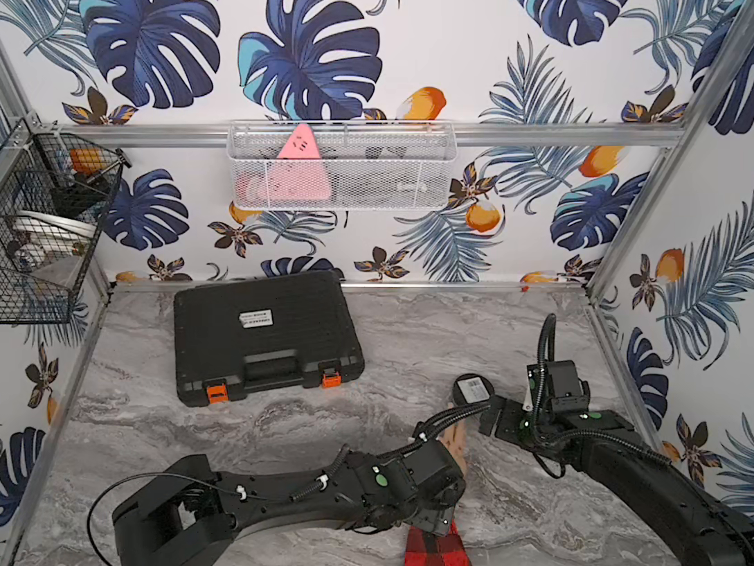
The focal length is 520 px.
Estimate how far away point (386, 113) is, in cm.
93.9
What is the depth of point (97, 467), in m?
0.962
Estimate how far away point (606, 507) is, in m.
0.906
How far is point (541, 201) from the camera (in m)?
1.093
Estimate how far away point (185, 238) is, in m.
1.183
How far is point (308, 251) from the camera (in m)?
1.208
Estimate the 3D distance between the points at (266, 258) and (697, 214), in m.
0.841
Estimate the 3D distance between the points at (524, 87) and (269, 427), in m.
0.766
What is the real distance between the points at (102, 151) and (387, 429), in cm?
74.5
